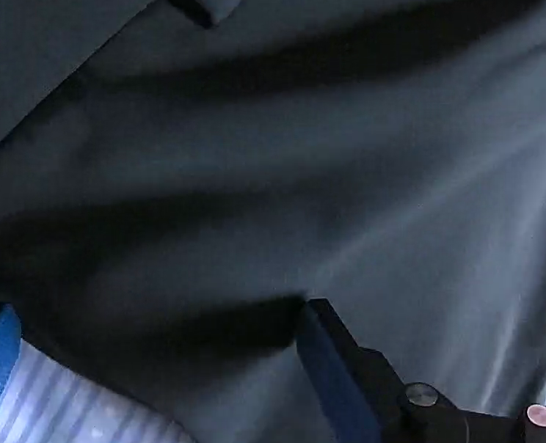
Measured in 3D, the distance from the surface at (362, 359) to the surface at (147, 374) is forty-nine millimetres.
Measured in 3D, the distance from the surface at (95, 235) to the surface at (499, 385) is two hundred eleven millimetres.
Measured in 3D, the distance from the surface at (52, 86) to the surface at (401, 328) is one hundred twenty-seven millimetres.
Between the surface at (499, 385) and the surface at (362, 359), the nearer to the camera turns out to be the surface at (362, 359).
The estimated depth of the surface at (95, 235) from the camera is ninety millimetres.
